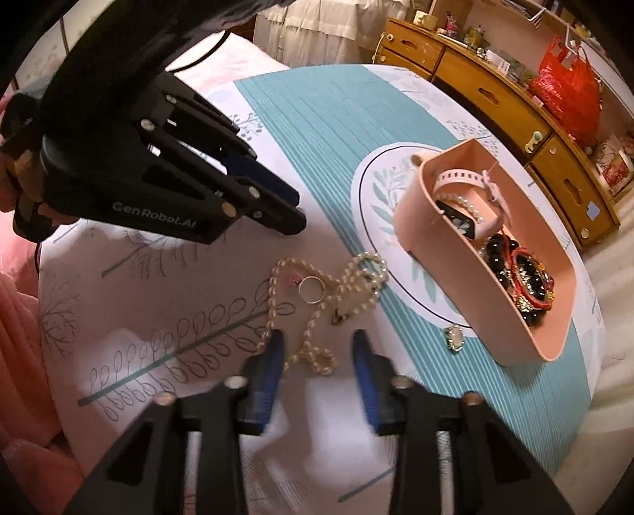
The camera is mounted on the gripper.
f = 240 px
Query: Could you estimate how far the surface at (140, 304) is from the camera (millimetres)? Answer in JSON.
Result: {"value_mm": 132}
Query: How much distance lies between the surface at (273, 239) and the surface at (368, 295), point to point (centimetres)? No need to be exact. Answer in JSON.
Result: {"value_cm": 7}
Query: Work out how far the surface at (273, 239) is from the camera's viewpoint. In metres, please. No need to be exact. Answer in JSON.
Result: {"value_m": 0.16}
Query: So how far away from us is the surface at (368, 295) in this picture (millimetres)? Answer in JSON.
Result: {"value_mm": 151}
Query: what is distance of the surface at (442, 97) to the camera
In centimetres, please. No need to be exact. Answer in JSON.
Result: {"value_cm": 30}
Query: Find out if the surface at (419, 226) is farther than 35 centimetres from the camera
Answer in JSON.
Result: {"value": false}
